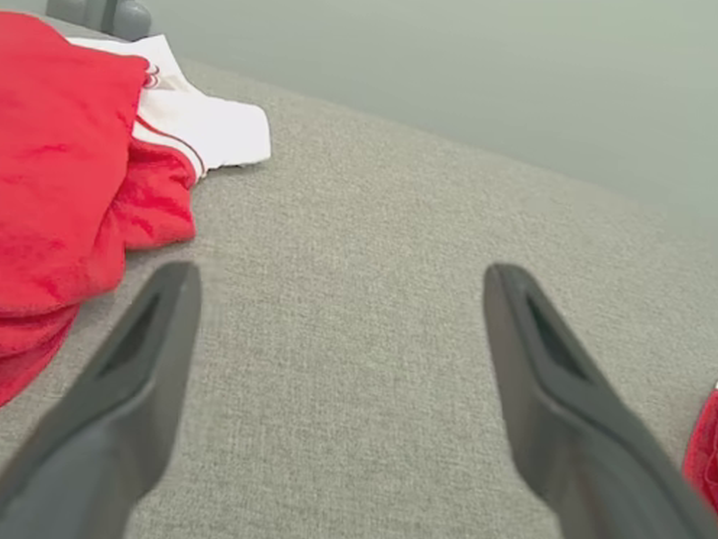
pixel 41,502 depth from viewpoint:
0.065 metres
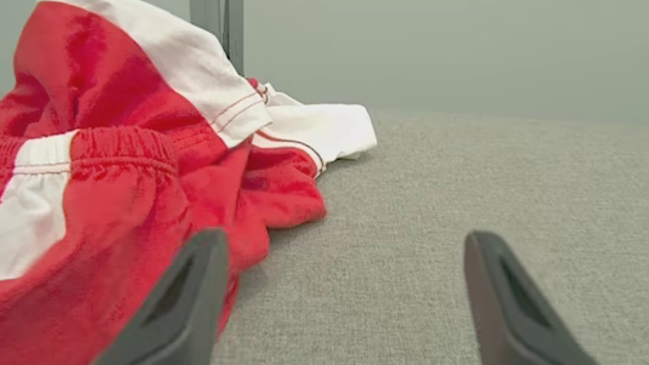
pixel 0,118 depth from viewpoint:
0.283 metres
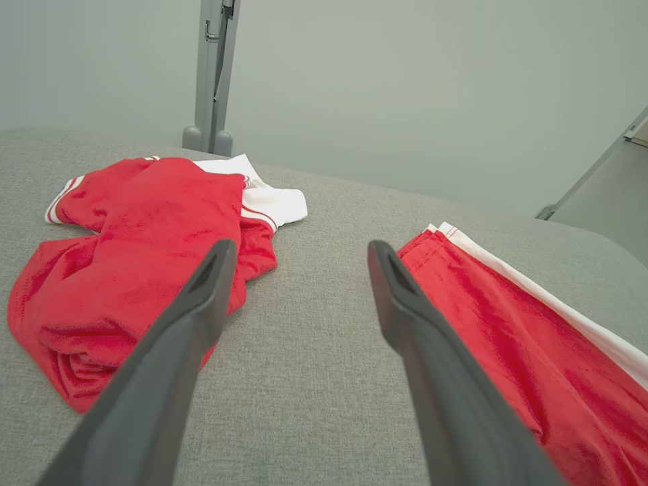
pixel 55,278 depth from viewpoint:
0.208 metres
